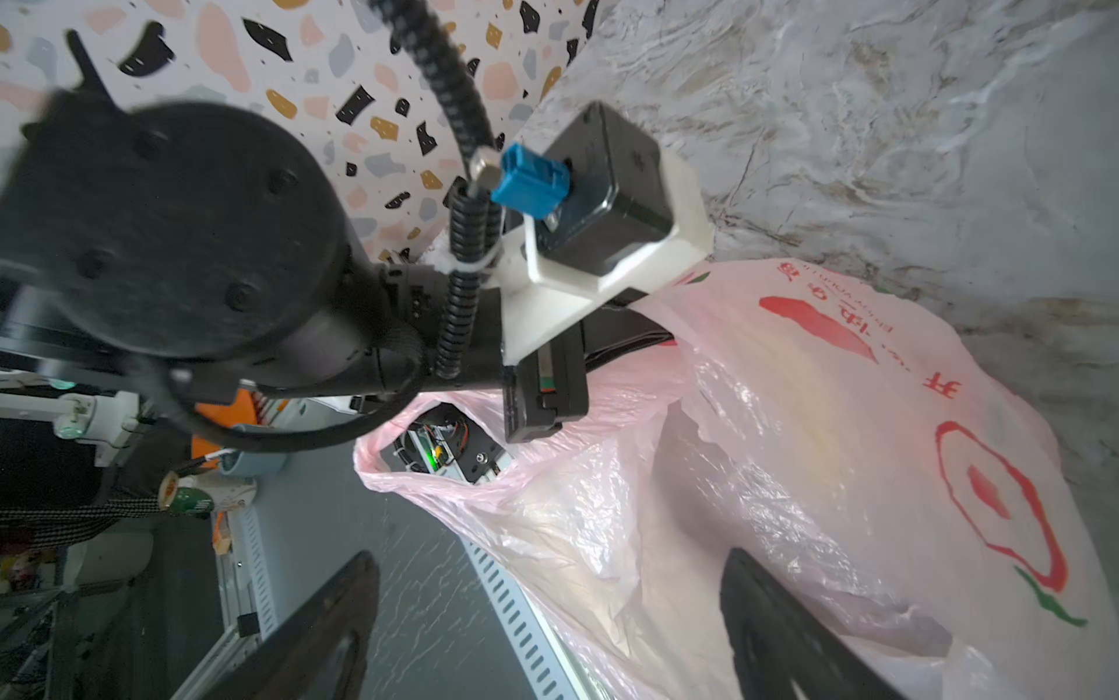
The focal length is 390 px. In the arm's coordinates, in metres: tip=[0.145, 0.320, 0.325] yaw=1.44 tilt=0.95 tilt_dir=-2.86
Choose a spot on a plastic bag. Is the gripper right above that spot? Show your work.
Plastic bag: at (817, 438)
Where the gripper would land: (720, 533)
Error right in the image ~ 0.067 m
Error up in the image ~ 0.039 m
Image right, in the arm's axes = (cos(yaw), sin(yaw)) = (cos(1.44), sin(1.44)) = (0.130, 0.991)
Image up, in the arm's axes = (-sin(yaw), cos(yaw)) = (-0.991, 0.130)
Move = error right * image right + error up * image up = 0.067 * (0.130, 0.991) + 0.039 * (-0.991, 0.130) = (-0.030, 0.071) m
Goal = tip + move = (0.145, 0.320) + (-0.030, 0.071) = (0.115, 0.391) m
Distance to move = sqrt((-0.030)**2 + 0.071**2) = 0.077 m
Lined up (within 0.02 m)? 0.077 >= 0.02, so no
